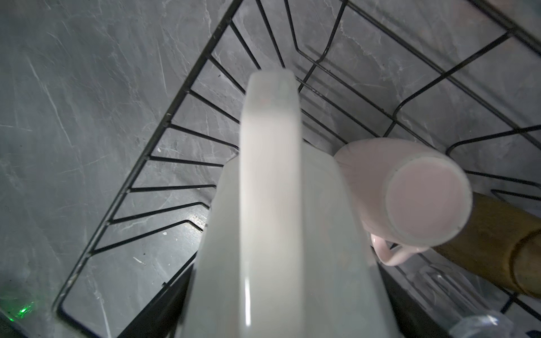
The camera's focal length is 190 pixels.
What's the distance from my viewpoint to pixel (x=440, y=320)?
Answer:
143 mm
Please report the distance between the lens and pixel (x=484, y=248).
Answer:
148 mm
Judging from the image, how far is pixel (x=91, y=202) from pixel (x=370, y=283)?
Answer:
345 mm
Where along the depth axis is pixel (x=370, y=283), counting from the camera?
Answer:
63 mm
